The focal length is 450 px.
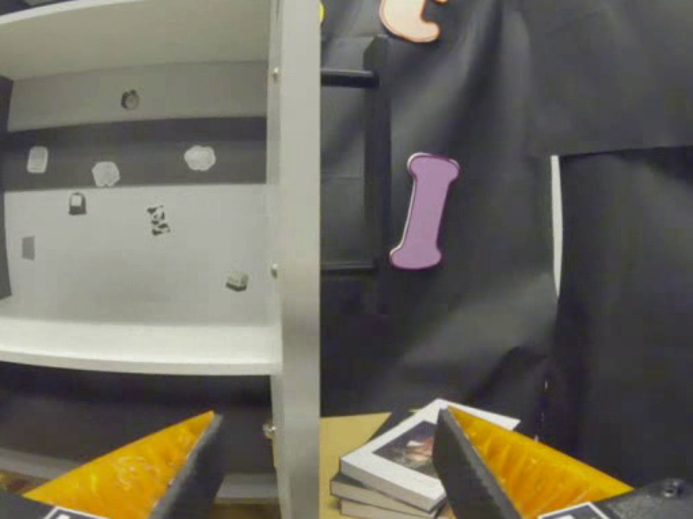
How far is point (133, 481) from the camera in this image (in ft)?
0.31

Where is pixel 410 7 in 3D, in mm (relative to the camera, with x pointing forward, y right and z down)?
(890, 170, -709)

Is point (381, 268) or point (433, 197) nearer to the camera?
point (381, 268)

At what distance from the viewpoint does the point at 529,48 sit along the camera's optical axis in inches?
35.24

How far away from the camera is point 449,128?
36.86 inches

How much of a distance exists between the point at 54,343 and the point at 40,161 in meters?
0.34

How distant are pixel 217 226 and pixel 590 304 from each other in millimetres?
751

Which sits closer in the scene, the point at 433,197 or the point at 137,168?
the point at 137,168

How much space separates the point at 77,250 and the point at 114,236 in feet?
0.22

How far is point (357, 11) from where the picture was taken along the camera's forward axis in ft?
2.85

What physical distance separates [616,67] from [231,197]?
0.78 m

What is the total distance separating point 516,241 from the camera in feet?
3.24

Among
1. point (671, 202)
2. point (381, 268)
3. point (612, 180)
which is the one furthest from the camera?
point (612, 180)

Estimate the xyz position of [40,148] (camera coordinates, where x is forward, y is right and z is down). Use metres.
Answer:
(0.517, -0.471, -0.192)

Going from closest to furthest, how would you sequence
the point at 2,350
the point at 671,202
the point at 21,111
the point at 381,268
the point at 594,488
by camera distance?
1. the point at 594,488
2. the point at 381,268
3. the point at 2,350
4. the point at 21,111
5. the point at 671,202

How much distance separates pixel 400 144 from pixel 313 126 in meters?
0.82

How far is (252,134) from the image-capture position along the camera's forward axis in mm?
576

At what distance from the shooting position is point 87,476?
9.1 cm

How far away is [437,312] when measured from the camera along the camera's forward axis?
100.0 cm

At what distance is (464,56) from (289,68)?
967mm

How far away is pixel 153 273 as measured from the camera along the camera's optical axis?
0.58m

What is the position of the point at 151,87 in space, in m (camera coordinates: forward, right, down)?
(0.538, -0.285, -0.288)
